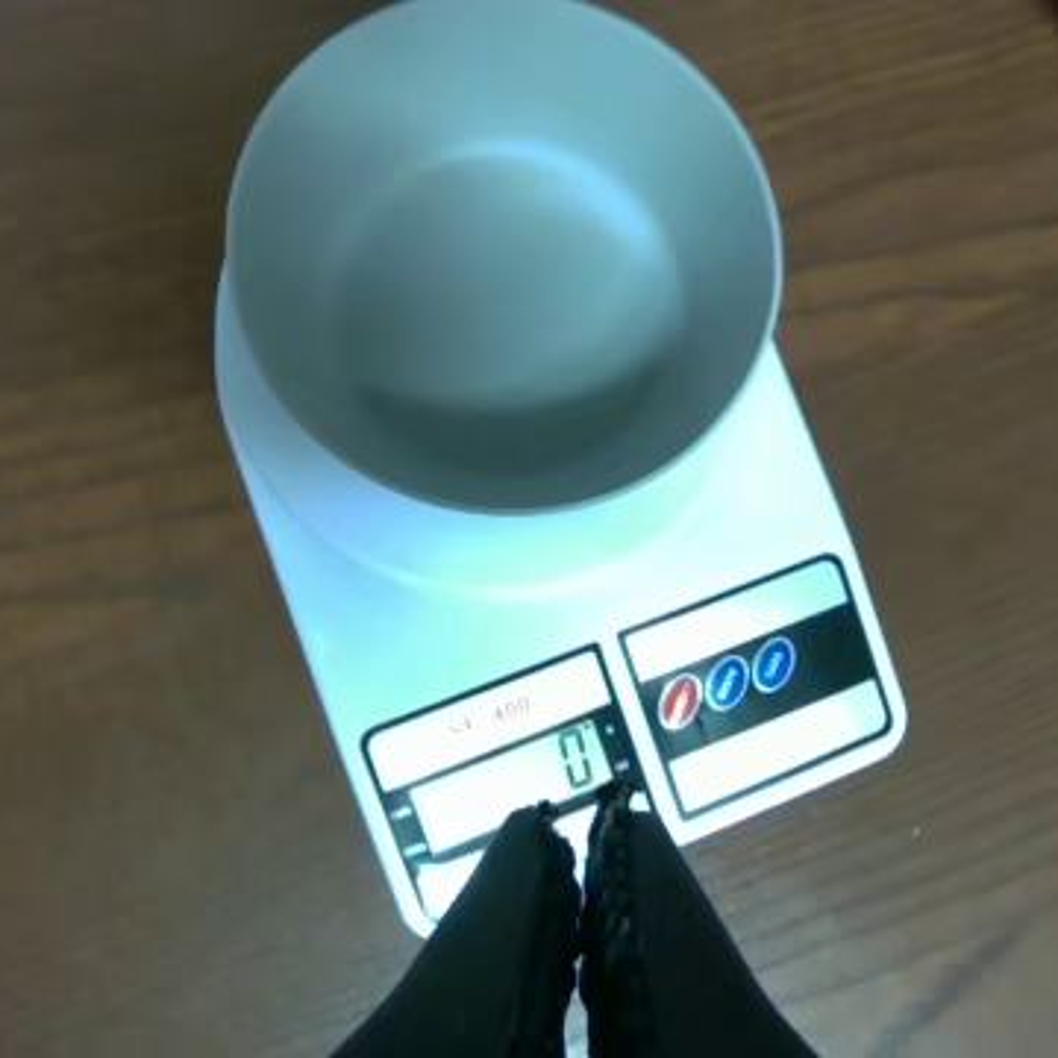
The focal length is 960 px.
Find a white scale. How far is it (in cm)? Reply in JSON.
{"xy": [630, 633], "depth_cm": 26.0}
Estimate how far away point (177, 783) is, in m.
0.260
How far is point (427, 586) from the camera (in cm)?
25.0
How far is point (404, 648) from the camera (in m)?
0.250
